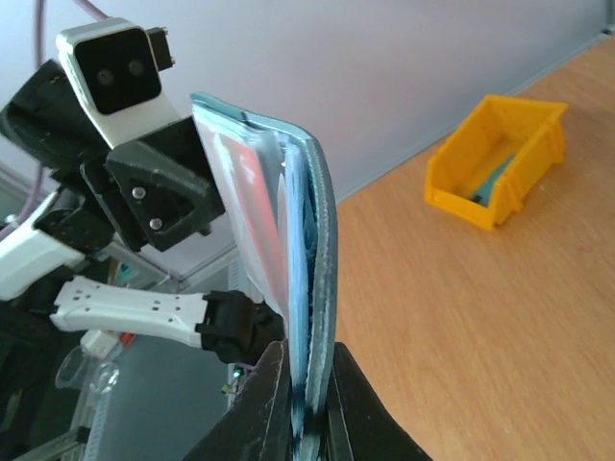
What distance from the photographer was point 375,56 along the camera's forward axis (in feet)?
2.07

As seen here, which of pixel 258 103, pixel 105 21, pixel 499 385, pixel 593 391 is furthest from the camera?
pixel 258 103

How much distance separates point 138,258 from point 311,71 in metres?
0.55

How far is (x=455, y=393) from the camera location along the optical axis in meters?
0.43

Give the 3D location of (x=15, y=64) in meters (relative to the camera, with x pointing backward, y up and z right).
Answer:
(-0.558, 0.243, -0.431)

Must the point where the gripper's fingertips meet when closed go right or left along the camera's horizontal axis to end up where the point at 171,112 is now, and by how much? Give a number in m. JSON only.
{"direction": "left", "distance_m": 0.087}

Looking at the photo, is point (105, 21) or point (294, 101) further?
point (294, 101)

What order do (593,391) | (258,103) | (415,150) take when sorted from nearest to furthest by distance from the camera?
(593,391), (258,103), (415,150)

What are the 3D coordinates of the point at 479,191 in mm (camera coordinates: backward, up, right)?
(-560, 54, 261)

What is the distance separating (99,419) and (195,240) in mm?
418

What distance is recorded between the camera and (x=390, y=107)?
69.4 centimetres

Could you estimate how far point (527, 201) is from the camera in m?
0.51

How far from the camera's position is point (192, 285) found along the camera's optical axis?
34.32 inches

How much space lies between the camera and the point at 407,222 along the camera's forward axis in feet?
2.01

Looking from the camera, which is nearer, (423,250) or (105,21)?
(105,21)

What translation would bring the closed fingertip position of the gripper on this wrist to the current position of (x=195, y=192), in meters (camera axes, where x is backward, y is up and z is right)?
(-0.086, 0.051, -0.053)

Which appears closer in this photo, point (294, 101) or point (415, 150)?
point (294, 101)

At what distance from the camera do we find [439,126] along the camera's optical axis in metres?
0.73

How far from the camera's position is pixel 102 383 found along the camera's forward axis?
82.1 centimetres

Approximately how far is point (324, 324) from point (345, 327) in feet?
1.67

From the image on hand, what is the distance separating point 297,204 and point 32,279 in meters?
0.45

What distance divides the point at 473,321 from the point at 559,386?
0.11 m

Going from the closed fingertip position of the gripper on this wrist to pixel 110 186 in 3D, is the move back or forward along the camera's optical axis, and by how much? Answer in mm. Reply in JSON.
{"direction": "forward", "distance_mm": 136}

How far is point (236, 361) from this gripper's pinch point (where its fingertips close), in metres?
0.48

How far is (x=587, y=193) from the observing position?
47.1 cm

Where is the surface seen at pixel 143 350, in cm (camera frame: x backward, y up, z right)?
(-82.9, -27.0, -35.6)

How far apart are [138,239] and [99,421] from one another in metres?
0.73
